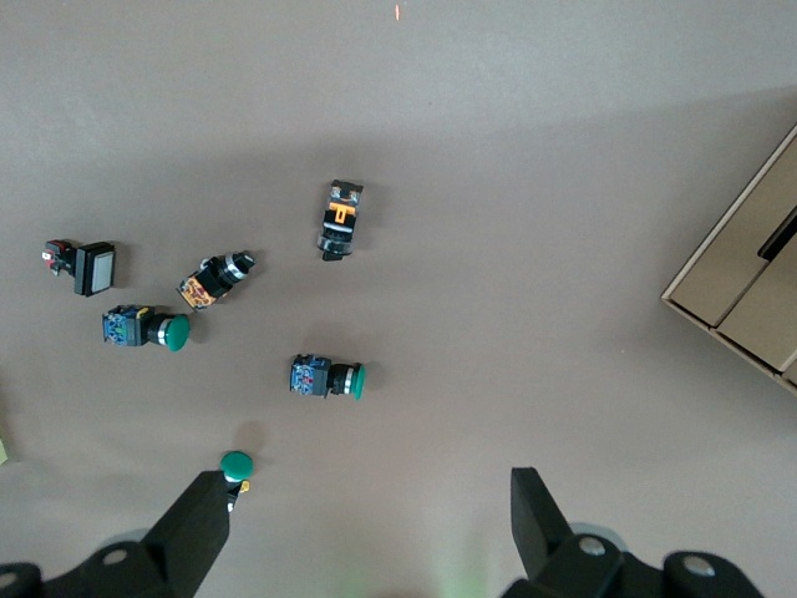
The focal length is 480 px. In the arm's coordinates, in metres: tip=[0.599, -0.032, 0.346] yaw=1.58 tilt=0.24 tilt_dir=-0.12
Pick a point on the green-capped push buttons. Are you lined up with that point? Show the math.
Green-capped push buttons: at (326, 378)
Going straight down, the gripper lands at: (396, 241)
Error right in the picture: about -0.077 m
Error up in the picture: about -0.142 m
Picture right, in the arm's axes = (cos(yaw), sin(yaw)) = (cos(1.58), sin(1.58)) = (-0.009, 1.000)
Picture up, in the arm's axes = (-sin(yaw), cos(yaw)) = (-1.000, -0.009)
Move = error right * picture right + error up * picture up = -0.077 * (-0.009, 1.000) + (-0.142) * (-1.000, -0.009) = (0.143, -0.076) m
Goal = tip + move = (0.599, -0.032) + (0.143, -0.076) = (0.742, -0.108) m
Distance to move = sqrt(0.143^2 + (-0.076)^2) = 0.162 m
Lined up (within 0.02 m)? 0.162 >= 0.02, so no
